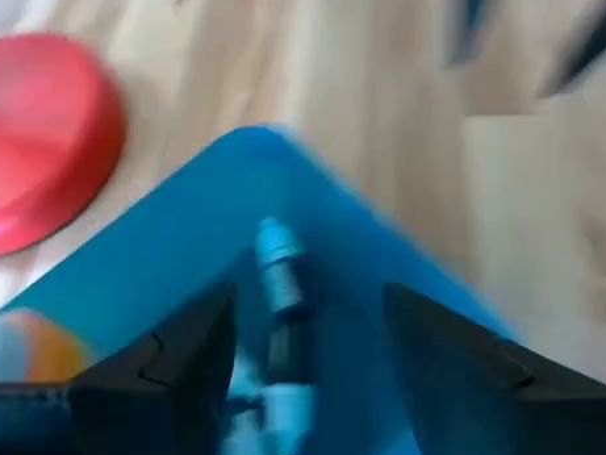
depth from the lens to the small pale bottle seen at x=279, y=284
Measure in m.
Roughly 0.18 metres from the viewpoint.
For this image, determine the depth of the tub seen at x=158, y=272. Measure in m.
The tub seen at x=158, y=272 sits about 0.18 metres away.
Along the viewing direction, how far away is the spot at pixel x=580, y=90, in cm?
Approximately 23 centimetres.
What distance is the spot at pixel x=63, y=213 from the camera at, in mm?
Looks like 222 millimetres.
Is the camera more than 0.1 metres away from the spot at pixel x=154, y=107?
yes
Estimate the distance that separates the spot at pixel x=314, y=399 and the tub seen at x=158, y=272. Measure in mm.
85 millimetres
